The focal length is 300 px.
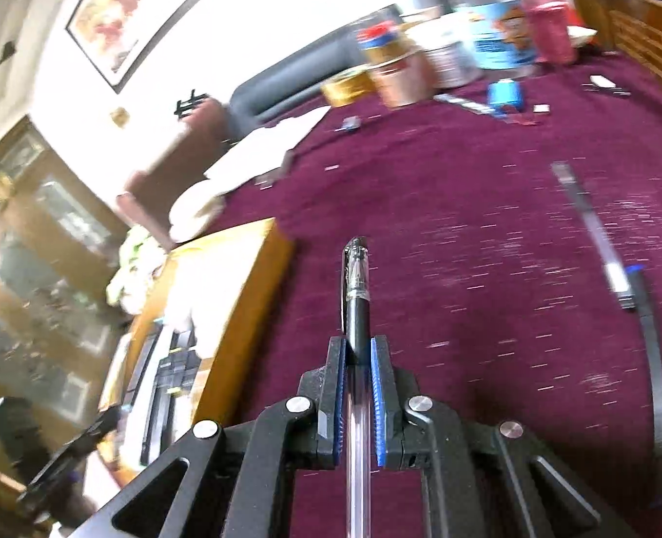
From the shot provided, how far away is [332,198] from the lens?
1.130 ft

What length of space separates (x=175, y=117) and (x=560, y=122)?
1981mm

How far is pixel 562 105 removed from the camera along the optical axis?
230mm

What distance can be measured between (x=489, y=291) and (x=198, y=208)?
0.497 m

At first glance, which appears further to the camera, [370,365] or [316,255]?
[316,255]

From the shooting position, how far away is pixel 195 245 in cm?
39.1

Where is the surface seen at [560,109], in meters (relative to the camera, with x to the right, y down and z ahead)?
(0.258, -0.186, 0.230)

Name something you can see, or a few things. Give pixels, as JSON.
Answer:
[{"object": "clear-barrel gel pen", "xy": [357, 292]}]

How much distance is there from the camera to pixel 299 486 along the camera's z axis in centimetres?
16.3

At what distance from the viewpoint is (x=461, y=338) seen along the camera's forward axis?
171mm

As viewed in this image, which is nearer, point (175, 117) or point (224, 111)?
point (175, 117)

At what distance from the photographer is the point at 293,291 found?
0.282m

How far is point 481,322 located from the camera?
0.169m

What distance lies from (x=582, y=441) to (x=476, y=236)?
164 millimetres

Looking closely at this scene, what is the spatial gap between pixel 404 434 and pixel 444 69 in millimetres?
461

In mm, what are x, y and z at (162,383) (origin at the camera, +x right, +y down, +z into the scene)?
(-208, 138, 305)

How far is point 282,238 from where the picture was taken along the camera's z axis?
31.6 centimetres
